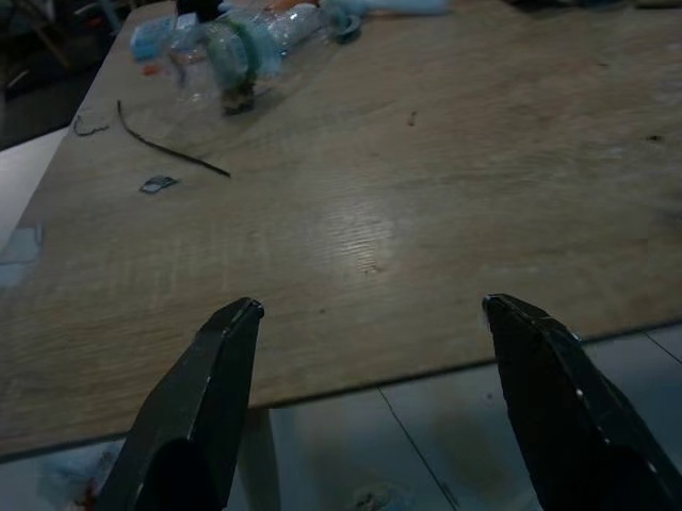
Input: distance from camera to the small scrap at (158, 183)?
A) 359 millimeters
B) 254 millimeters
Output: A)
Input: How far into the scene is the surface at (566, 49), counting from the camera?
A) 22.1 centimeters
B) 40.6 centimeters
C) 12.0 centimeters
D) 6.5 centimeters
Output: B)
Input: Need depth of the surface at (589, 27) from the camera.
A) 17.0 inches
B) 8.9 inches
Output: A)
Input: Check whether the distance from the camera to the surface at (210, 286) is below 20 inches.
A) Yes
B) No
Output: A)
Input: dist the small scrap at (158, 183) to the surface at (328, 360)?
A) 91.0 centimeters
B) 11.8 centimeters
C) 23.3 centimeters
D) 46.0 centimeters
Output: C)
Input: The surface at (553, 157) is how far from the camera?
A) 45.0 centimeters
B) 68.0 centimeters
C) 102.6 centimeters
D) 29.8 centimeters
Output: D)
